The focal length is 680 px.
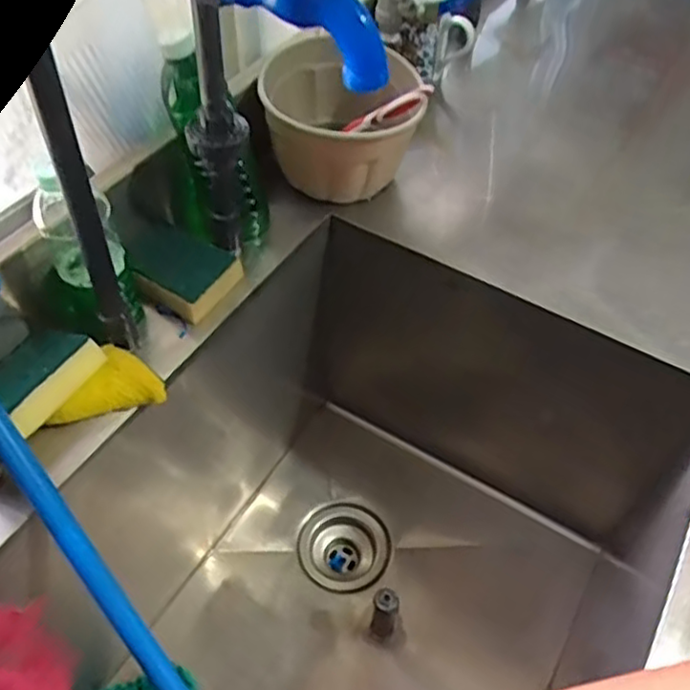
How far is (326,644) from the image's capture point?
792mm

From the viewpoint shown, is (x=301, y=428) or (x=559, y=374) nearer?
(x=559, y=374)

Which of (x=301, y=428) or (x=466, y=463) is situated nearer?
(x=466, y=463)

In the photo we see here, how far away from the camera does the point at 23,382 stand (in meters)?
0.527

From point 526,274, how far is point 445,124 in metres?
0.336

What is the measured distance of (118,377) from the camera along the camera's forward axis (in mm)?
558

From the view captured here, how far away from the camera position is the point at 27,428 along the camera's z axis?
542 millimetres

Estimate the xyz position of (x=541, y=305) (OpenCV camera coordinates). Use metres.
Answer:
(0.188, -0.038, 0.656)

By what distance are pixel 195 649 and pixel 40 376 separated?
1.325 ft

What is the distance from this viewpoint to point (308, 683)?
76.1cm

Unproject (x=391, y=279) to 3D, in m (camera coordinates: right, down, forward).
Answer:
(0.051, -0.072, 0.752)

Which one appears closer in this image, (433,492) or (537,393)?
(537,393)

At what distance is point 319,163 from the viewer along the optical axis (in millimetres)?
688

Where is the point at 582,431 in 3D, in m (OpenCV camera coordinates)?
(0.266, 0.097, 0.767)

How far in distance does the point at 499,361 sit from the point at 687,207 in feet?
0.901

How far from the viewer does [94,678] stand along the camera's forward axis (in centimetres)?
74.0

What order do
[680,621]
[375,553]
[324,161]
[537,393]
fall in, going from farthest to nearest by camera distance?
[375,553]
[537,393]
[324,161]
[680,621]

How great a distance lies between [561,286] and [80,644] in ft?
2.073

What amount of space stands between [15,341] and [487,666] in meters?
0.616

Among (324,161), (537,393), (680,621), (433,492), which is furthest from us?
(433,492)

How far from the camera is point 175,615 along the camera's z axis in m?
0.786

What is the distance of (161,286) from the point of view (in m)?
0.621

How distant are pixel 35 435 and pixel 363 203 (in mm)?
401
